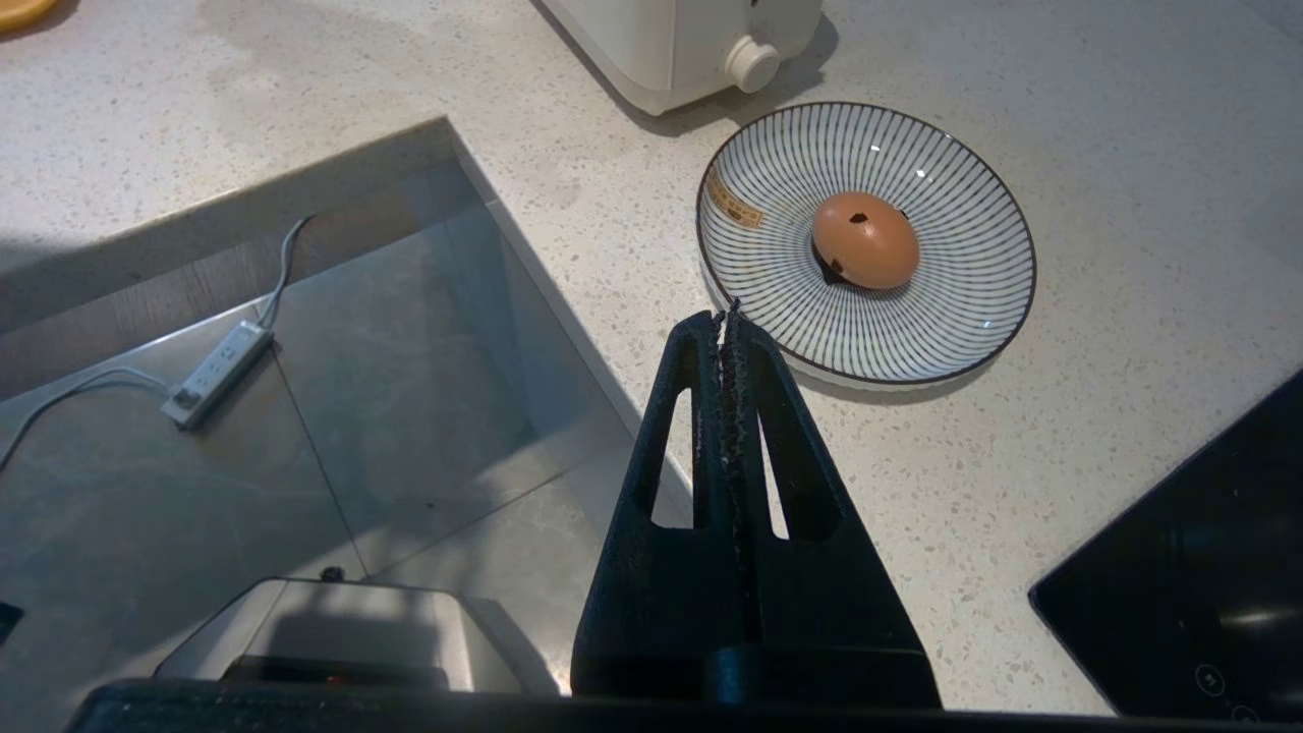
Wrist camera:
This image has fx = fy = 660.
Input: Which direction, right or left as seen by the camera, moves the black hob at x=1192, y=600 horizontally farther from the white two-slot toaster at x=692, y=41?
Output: right
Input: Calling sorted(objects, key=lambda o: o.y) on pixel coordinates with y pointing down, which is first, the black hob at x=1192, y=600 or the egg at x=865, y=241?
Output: the egg
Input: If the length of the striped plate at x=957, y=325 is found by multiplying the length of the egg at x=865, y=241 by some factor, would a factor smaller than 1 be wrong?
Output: yes
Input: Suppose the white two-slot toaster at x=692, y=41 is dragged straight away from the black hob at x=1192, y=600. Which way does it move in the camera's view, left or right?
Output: left
